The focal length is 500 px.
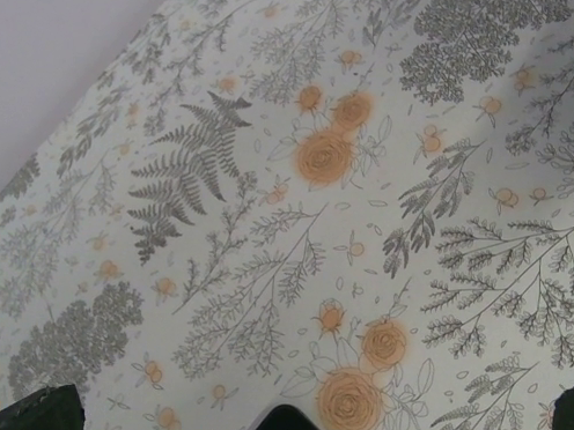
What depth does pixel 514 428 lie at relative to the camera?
0.259m

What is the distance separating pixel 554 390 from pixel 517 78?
203 millimetres

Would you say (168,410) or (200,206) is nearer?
(168,410)

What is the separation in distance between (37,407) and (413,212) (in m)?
0.277

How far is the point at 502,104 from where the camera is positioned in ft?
1.092

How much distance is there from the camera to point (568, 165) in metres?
0.302

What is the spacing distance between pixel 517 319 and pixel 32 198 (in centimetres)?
42.0

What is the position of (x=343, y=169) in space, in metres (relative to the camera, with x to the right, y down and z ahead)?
(0.040, -0.032, 0.360)

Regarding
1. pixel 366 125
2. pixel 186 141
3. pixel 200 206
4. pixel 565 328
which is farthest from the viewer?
pixel 186 141

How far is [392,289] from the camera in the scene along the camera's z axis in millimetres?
313

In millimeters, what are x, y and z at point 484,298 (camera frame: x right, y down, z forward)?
(117, 50, 290)

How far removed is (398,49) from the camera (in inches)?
15.05

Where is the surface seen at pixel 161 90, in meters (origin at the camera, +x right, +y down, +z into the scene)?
(-0.113, -0.112, 0.461)

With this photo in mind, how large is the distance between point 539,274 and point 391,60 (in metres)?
0.192

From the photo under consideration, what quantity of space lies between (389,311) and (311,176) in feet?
0.379

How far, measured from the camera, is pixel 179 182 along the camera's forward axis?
412mm

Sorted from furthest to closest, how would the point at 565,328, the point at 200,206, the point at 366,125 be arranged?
the point at 200,206 > the point at 366,125 > the point at 565,328

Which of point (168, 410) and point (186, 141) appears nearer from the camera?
point (168, 410)

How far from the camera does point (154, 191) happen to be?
1.372 feet

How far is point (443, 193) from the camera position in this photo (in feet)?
1.065

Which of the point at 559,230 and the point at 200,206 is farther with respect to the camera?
the point at 200,206

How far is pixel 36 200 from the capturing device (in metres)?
0.467

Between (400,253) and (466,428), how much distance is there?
110mm
